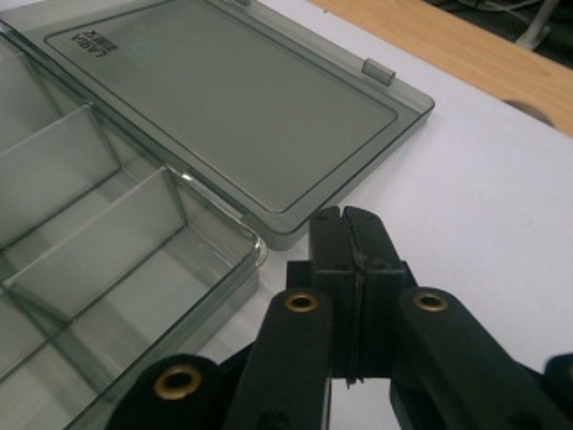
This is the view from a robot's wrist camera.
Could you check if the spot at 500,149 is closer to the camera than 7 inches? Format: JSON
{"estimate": false}
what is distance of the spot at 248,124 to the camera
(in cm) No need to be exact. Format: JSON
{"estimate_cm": 21}
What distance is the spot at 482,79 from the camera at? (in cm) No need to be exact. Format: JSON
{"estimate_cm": 27}
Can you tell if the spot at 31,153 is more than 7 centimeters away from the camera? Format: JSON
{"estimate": true}
